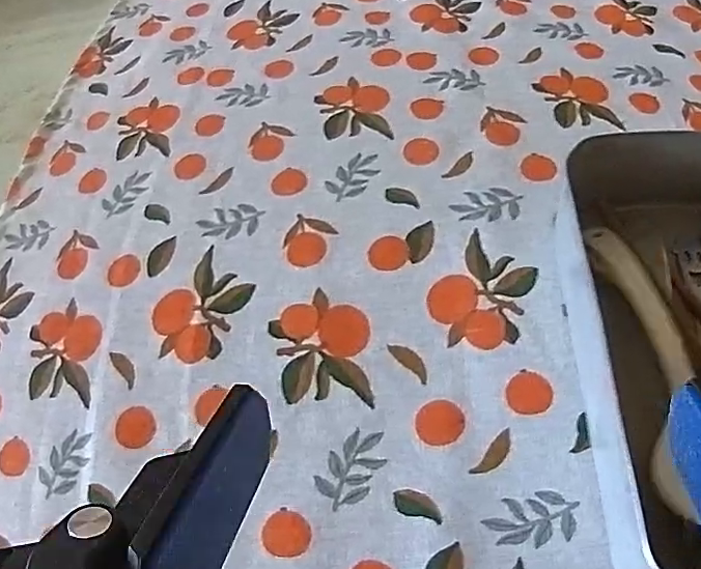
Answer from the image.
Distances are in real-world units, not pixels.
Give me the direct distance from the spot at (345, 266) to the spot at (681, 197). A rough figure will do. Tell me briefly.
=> Looks like 18 cm.
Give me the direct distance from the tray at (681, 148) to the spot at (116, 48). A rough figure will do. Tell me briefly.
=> Looks like 42 cm.
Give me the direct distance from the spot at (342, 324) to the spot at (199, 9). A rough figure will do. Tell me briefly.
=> Looks like 33 cm.
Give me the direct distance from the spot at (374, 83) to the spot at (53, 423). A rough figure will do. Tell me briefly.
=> Looks like 28 cm.
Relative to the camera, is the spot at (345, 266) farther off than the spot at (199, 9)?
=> no
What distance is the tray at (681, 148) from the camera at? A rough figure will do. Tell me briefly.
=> 28 cm, roughly.
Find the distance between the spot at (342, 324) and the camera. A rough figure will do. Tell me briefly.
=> Estimated at 30 cm.
